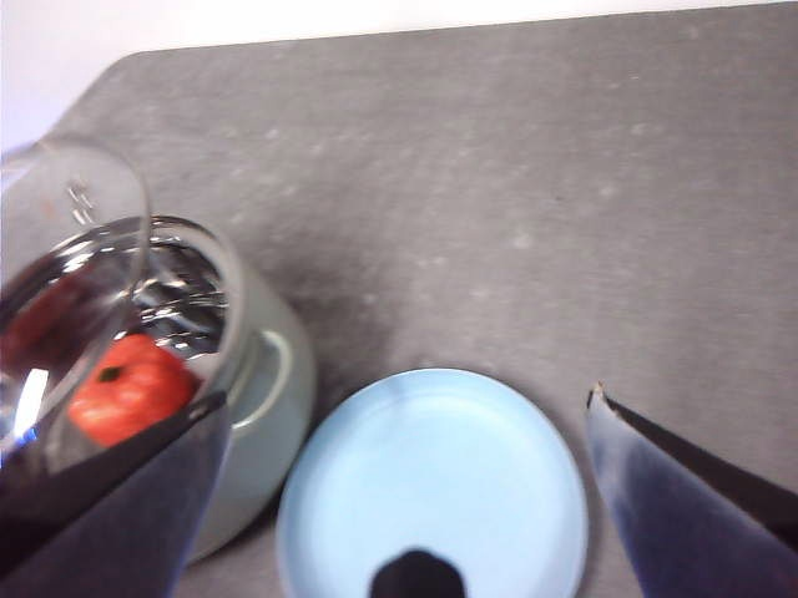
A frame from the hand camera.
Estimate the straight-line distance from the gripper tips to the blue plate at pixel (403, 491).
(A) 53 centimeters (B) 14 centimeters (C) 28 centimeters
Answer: C
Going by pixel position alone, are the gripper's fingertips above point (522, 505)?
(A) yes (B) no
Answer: A
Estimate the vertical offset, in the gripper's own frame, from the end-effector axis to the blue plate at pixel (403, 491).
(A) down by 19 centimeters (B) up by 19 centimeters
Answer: A
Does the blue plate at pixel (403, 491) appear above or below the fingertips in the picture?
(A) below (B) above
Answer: A
